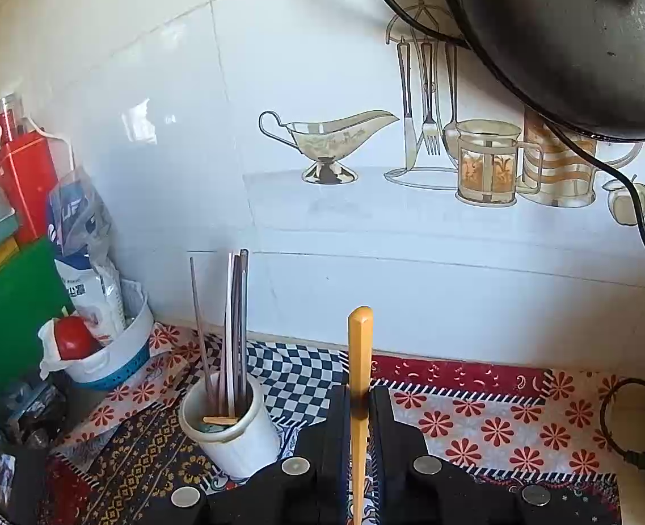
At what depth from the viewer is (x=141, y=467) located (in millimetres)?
347

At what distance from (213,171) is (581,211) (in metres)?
0.374

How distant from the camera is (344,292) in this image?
0.392m

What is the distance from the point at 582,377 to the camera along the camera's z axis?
30.6cm

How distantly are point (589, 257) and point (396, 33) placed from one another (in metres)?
0.262

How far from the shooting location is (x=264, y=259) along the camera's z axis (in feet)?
1.357

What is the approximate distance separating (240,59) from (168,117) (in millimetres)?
119

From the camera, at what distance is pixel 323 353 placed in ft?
1.424

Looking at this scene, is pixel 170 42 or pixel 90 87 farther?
pixel 90 87

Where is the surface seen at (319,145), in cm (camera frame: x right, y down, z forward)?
(-0.4, -11.0, 31.6)

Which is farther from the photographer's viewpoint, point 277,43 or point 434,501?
point 277,43

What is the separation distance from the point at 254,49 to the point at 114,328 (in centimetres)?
39.3

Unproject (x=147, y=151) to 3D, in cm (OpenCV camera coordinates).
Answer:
(-22.5, -14.8, 39.5)

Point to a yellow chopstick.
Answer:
[359, 384]

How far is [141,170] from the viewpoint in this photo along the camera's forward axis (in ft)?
1.358

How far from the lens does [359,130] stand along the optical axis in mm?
295

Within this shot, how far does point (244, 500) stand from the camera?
0.198 ft

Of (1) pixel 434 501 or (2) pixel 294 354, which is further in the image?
(2) pixel 294 354

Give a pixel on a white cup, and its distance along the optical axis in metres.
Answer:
[231,436], 0.284 metres
